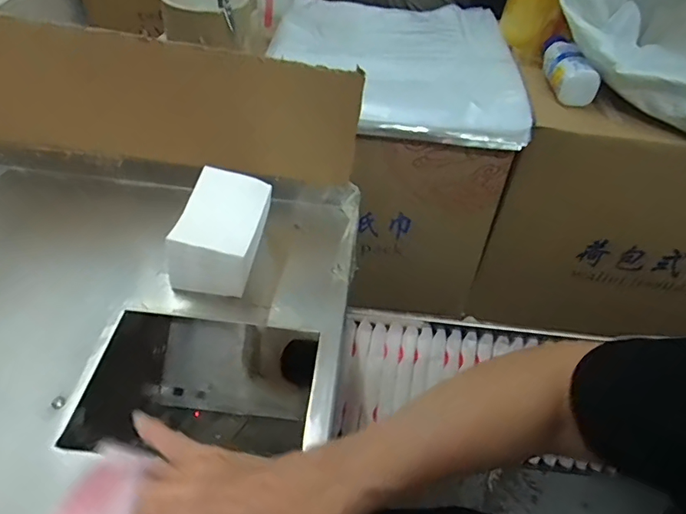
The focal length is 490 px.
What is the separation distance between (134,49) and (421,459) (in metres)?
0.425

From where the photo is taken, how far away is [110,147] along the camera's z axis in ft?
1.749

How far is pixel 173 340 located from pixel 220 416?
4.28 inches

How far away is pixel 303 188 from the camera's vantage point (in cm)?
54.2

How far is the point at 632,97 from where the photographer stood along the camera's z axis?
0.570m

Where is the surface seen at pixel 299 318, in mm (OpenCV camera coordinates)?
(-39, 56, 447)

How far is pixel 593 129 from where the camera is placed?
580mm

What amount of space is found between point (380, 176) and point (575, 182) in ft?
0.851

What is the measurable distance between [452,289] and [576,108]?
32.0cm

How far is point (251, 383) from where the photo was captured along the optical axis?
1.822 feet

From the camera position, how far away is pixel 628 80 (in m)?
0.556

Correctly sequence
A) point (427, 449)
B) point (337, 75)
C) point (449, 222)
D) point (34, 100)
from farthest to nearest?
point (449, 222), point (34, 100), point (337, 75), point (427, 449)

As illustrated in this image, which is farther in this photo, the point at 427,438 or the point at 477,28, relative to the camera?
the point at 477,28

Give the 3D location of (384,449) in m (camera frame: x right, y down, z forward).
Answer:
(0.027, 0.128, 0.326)

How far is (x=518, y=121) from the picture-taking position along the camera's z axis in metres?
0.571

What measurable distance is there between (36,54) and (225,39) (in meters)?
0.187

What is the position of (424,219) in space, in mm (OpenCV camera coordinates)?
(117, -53, 700)

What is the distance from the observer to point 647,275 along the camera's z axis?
715 mm

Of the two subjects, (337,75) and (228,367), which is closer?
(337,75)

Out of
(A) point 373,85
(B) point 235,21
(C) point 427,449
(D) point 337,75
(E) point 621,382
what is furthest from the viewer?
(A) point 373,85

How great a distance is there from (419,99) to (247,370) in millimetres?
386

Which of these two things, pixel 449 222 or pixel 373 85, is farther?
pixel 449 222

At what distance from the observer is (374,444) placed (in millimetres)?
328
